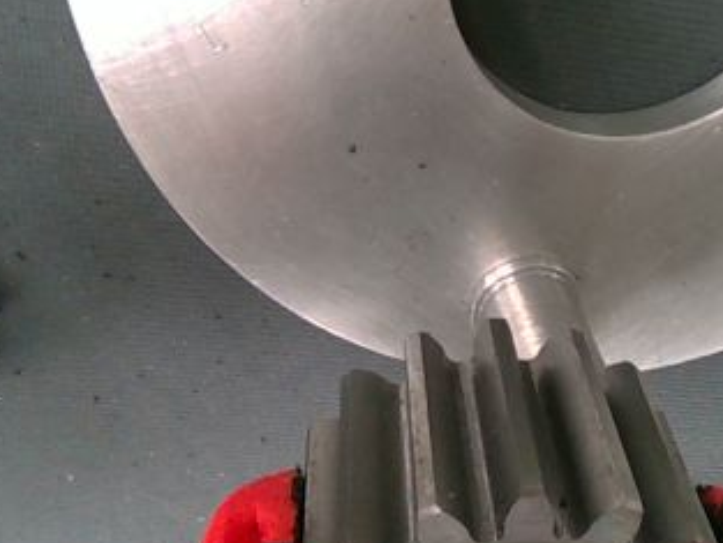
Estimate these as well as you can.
<question>how much further back is the point at 123,507 compared to the point at 610,155</question>
<answer>43 mm.</answer>
<question>I'd like the distance from the camera to the short peg seen at 525,289.</question>
<answer>129 mm.</answer>
<question>Tell me the distance between the camera and the point at 379,130.</question>
<answer>118 mm.</answer>
